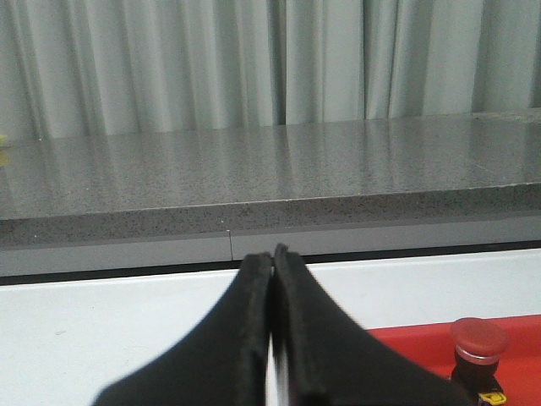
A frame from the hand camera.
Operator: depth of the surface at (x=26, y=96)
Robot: about 1038 mm
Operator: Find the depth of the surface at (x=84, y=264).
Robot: about 574 mm
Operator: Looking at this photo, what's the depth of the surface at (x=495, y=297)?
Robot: about 473 mm
